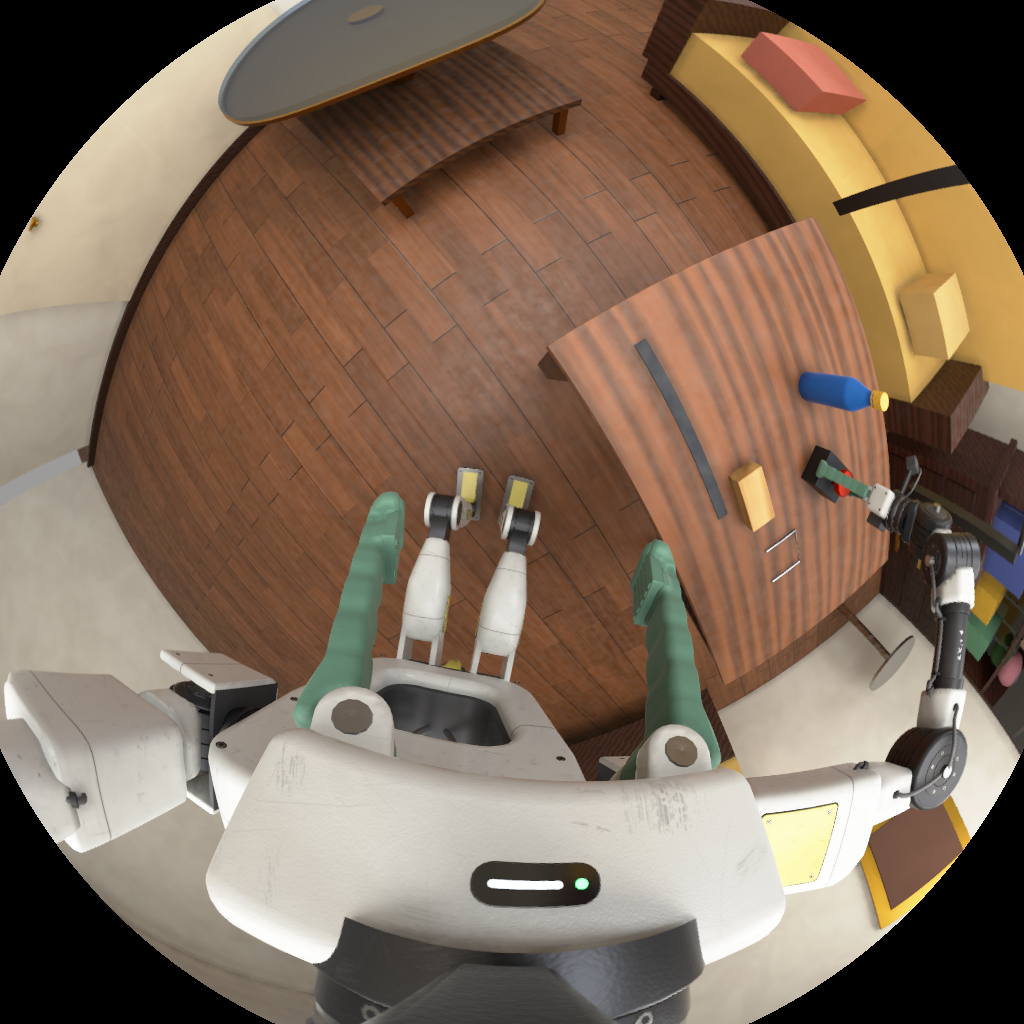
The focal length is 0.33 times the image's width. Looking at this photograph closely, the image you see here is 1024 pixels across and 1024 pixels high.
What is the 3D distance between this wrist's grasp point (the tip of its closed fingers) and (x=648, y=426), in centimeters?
43.4

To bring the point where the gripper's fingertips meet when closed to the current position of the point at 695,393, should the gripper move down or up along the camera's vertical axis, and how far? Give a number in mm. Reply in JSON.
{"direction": "up", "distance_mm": 215}

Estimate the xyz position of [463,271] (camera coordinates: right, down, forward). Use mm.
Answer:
(-184, -913, 1059)

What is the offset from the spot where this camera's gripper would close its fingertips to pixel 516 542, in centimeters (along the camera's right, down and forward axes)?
(0.5, 6.1, 68.1)

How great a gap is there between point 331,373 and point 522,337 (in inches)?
31.94

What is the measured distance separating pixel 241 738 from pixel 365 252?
1.555 m

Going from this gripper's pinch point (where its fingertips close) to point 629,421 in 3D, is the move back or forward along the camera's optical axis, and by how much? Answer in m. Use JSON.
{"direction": "forward", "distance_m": 0.340}

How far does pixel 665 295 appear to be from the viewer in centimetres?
42.9

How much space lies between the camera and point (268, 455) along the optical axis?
1.374m

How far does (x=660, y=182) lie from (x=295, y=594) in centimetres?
279.5

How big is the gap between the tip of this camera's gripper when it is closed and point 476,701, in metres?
0.515

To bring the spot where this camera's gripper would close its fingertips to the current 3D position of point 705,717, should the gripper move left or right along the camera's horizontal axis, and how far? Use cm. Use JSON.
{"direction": "right", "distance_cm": 4.8}

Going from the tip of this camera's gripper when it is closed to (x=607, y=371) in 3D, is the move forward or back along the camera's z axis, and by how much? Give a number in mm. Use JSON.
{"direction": "forward", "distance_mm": 311}

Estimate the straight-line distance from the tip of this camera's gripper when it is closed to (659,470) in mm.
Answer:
453

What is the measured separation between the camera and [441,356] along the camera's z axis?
1.195 m

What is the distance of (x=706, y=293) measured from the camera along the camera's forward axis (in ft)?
1.373

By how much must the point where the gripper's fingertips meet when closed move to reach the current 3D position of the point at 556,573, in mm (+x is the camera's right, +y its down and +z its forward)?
(199, 268, 1367)

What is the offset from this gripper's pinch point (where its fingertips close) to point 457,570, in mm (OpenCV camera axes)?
(-261, 257, 1385)

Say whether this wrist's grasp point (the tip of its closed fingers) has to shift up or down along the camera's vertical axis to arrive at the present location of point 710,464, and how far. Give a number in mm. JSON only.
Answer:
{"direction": "up", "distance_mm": 101}

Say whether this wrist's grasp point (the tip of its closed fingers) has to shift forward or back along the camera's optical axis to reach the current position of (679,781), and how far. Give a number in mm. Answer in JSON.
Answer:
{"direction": "back", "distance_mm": 130}
